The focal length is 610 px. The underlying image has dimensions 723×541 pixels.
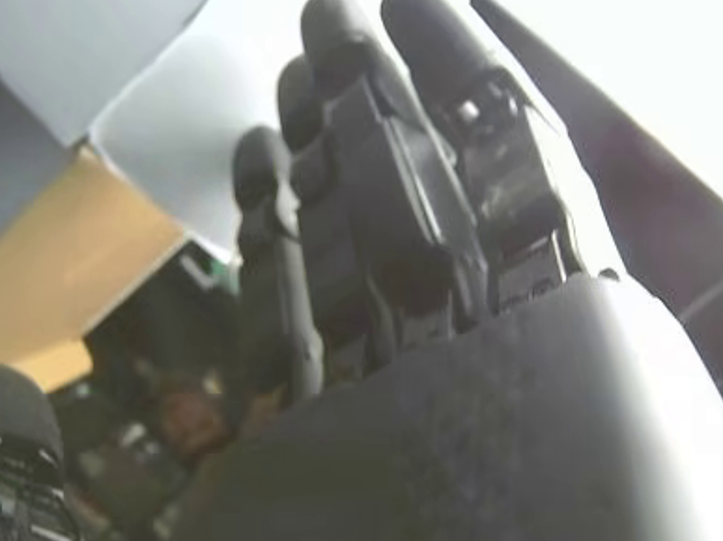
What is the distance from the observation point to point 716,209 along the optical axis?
52.2 centimetres

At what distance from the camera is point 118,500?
2.224 metres

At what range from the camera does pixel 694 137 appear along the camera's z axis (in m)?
0.505

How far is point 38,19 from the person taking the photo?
0.587 feet

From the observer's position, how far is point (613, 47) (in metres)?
0.508

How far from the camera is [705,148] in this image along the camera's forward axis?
0.503 m

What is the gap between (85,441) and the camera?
224.4 cm

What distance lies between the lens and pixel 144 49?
17.6 cm

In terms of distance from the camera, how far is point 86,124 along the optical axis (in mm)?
177
